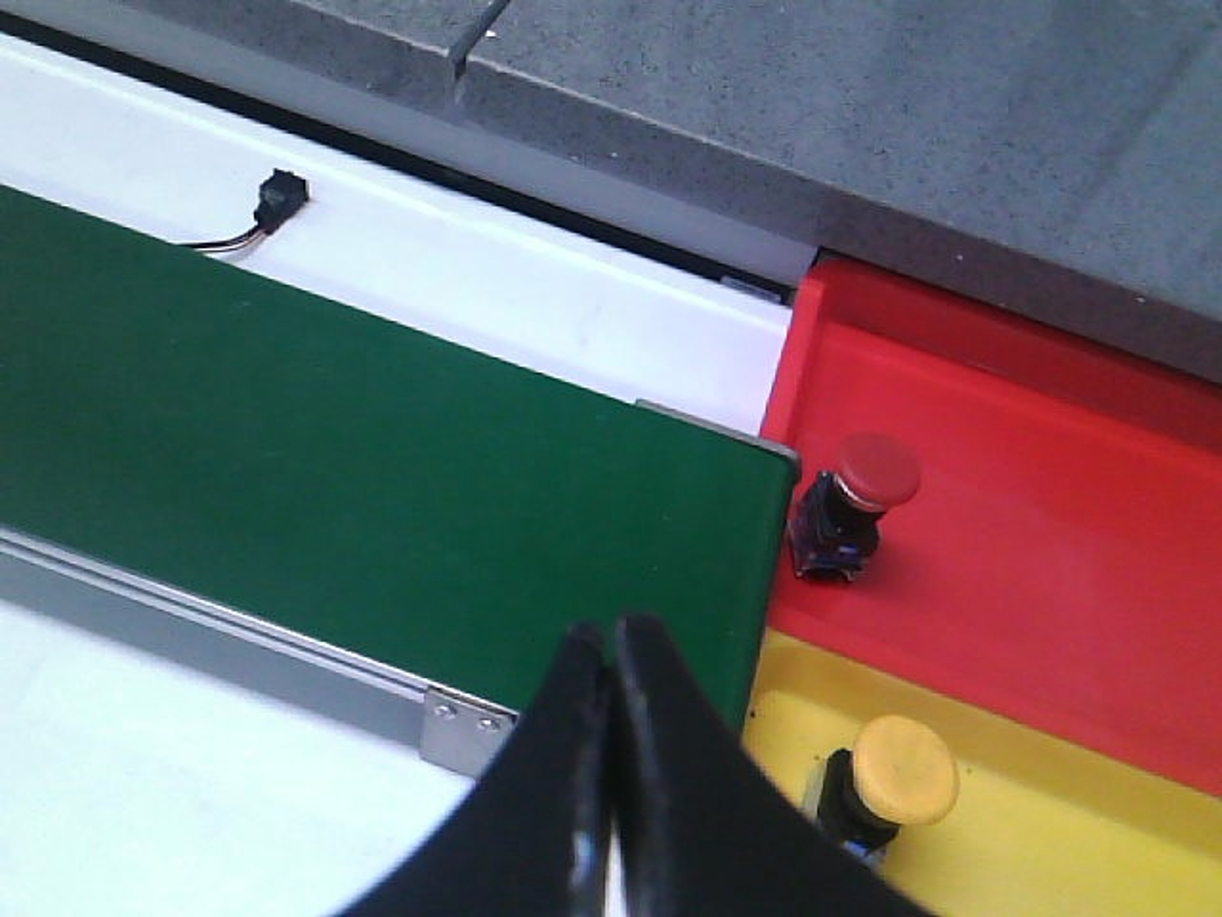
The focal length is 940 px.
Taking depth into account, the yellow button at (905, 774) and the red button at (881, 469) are 13.0 centimetres apart.
